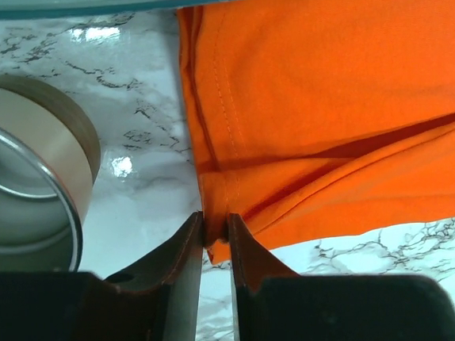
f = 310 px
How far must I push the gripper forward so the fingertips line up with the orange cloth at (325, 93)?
Approximately 6.8 centimetres.

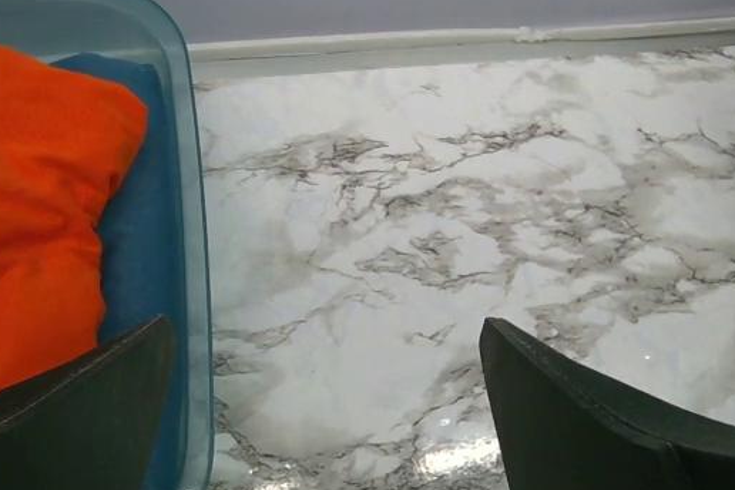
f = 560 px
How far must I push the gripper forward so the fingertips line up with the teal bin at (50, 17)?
Approximately 26.5 centimetres.

